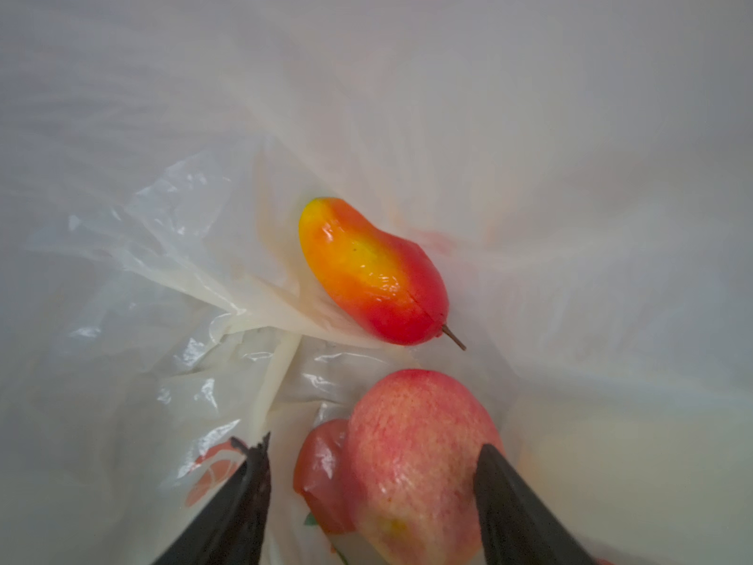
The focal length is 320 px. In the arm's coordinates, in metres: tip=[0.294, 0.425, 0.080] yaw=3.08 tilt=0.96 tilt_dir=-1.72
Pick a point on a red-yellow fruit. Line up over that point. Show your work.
Red-yellow fruit: at (420, 430)
Where the gripper would land: (375, 463)
Offset right in the image ≈ 0.015 m
Offset up in the image ≈ 0.008 m
Image right, in the arm's axes = (cos(yaw), sin(yaw)) = (cos(3.08), sin(3.08)) = (-0.998, 0.062)
Image up, in the arm's axes = (-sin(yaw), cos(yaw)) = (-0.062, -0.998)
Move = offset right × image right + offset up × image up = 0.015 × (-0.998, 0.062) + 0.008 × (-0.062, -0.998) = (-0.015, -0.007) m
New position = tip + move = (0.294, 0.425) + (-0.015, -0.007) = (0.279, 0.418) m
Length of the move = √((-0.015)² + (-0.007)²) = 0.017 m
Already lined up (within 0.02 m)? 0.017 < 0.02, so yes
